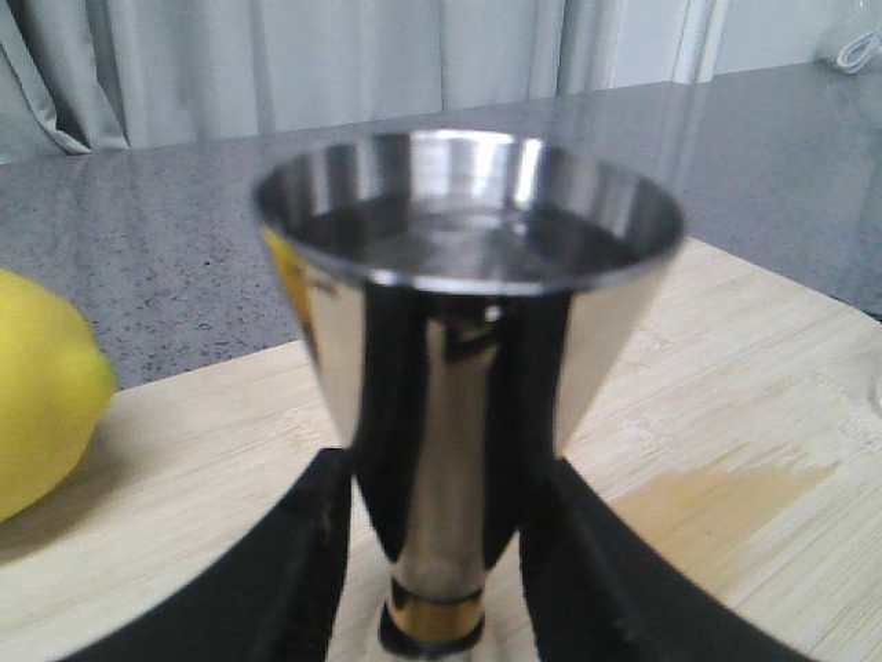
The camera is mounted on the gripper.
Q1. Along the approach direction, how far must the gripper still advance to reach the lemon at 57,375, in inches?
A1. 1.7 inches

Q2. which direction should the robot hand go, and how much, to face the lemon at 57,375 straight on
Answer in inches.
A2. 3.4 inches left, 0.1 inches up

